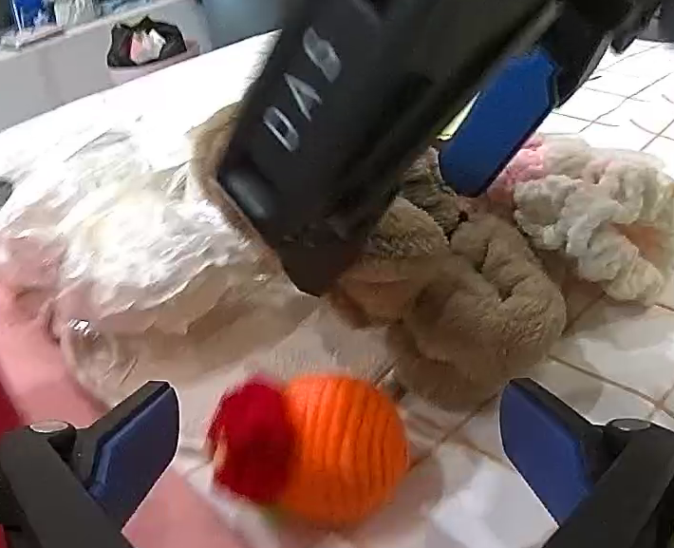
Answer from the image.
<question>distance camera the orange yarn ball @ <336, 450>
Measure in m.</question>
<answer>It's about 0.173 meters away.</answer>
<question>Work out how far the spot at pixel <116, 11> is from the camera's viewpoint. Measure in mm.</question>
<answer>1713 millimeters, roughly.</answer>
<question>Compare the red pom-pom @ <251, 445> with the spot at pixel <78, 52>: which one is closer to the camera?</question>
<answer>It looks like the red pom-pom @ <251, 445> is nearer.</answer>
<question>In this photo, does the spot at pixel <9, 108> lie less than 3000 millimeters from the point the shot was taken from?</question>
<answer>yes</answer>
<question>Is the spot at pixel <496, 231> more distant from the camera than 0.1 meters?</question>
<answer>yes</answer>
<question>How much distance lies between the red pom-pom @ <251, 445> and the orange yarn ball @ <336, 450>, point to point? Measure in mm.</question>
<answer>Somewhere around 21 millimeters.</answer>
